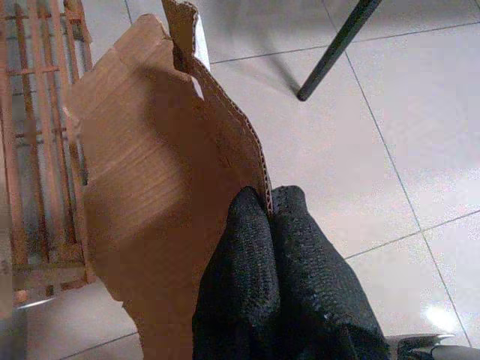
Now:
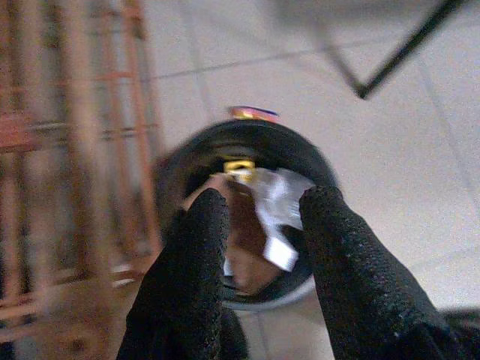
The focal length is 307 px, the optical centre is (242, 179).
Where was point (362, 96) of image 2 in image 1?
[302, 99]
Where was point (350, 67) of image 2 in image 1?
[291, 72]
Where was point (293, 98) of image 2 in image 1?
[237, 101]
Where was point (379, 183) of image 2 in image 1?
[320, 180]
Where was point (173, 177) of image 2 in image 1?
hidden
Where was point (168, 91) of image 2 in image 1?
hidden
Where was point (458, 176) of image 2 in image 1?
[392, 172]
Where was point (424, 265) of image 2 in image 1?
[363, 256]
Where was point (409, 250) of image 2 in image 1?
[350, 242]
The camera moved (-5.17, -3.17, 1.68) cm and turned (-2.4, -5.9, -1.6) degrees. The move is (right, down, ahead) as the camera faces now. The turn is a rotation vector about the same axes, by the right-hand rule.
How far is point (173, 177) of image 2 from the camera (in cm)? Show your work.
In image 1: hidden, so can't triangulate
Depth by eye ≈ 42.1 cm
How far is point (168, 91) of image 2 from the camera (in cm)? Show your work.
In image 1: hidden, so can't triangulate
Depth by eye ≈ 70.1 cm
